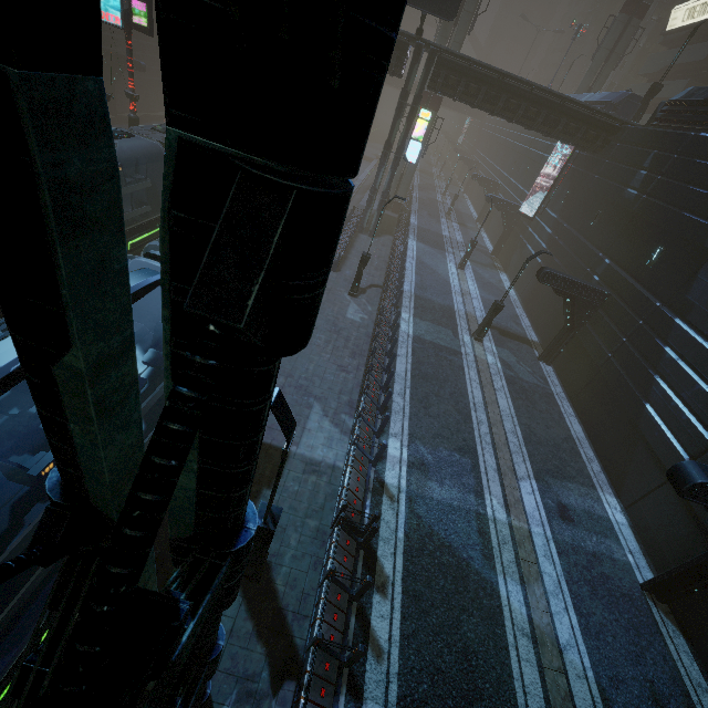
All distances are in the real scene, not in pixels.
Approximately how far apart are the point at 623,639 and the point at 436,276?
21.4 metres

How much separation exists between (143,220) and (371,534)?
49.6 feet

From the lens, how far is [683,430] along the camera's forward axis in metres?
12.0

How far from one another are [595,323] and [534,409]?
5.80 meters

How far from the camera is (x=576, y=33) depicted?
39.2 metres

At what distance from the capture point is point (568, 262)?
22.4 metres

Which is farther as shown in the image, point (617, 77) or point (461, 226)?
point (617, 77)

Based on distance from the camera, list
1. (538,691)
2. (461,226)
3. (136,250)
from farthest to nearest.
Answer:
1. (461,226)
2. (136,250)
3. (538,691)

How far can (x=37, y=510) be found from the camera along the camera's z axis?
21.7ft

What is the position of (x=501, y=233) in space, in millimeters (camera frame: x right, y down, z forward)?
(14132, -11486, 33875)

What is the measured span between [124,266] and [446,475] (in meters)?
12.2

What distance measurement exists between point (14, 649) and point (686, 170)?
25.2m

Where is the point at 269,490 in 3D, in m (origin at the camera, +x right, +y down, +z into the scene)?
(-2.34, 3.78, 9.80)

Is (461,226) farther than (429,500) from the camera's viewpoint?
Yes

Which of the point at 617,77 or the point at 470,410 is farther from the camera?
the point at 617,77

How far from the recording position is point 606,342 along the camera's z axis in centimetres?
1683

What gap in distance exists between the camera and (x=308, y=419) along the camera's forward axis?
12.1 m

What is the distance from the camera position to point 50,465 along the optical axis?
4.50 meters

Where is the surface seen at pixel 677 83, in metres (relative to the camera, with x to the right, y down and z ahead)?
(32.62, -27.27, 35.69)

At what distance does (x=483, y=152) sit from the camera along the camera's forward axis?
5819cm

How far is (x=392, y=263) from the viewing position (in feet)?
73.3

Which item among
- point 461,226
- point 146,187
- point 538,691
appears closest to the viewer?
point 538,691

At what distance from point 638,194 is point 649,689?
20.4 m
